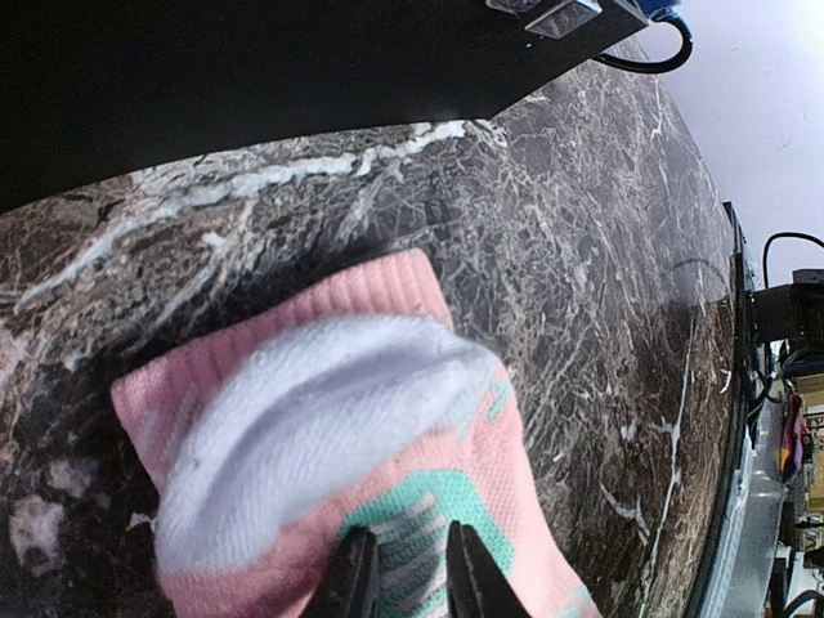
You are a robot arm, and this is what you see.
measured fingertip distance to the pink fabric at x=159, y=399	6.2 cm.
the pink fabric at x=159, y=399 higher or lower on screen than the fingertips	Higher.
